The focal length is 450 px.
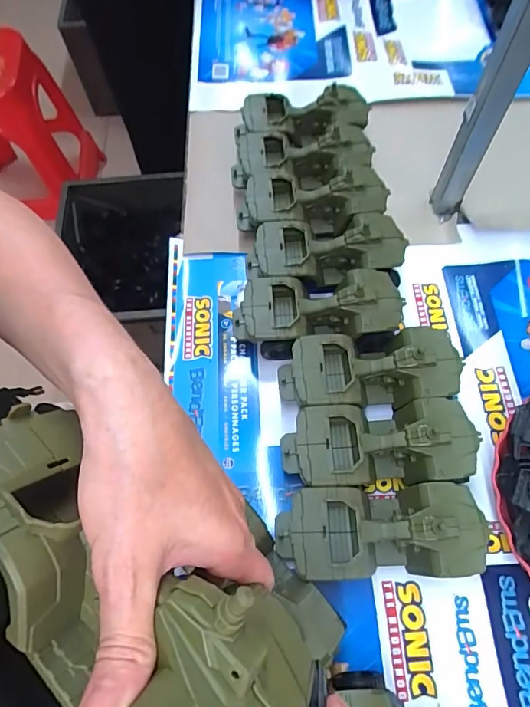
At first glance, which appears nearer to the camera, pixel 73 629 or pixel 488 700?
pixel 73 629

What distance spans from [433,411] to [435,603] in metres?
0.18

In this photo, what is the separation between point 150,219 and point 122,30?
43.7 cm

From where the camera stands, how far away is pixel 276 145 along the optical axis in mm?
625

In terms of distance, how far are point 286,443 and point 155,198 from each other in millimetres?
961

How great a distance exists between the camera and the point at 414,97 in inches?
28.46

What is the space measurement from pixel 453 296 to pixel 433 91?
0.38 m

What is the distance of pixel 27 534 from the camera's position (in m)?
0.17

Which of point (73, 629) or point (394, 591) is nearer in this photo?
point (73, 629)

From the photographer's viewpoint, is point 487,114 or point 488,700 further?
point 487,114

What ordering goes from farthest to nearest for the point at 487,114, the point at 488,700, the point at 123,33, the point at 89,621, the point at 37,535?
1. the point at 123,33
2. the point at 487,114
3. the point at 488,700
4. the point at 89,621
5. the point at 37,535

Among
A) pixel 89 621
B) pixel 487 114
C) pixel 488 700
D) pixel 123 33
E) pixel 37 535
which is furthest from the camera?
pixel 123 33

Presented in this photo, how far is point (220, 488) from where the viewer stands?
0.645ft

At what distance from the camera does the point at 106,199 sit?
1.24 meters

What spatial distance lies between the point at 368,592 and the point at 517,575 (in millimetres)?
147

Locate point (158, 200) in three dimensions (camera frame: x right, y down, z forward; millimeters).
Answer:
(-288, -415, 1223)

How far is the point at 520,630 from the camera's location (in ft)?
1.40

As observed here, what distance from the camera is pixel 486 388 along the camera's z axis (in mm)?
523

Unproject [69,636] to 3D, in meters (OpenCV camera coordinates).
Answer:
(-0.082, 0.119, 0.189)

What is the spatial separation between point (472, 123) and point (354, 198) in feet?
0.49

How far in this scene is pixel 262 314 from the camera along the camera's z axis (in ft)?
1.64

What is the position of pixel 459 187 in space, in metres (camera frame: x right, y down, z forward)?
(0.252, -0.215, 0.585)

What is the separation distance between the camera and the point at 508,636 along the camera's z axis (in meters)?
0.42
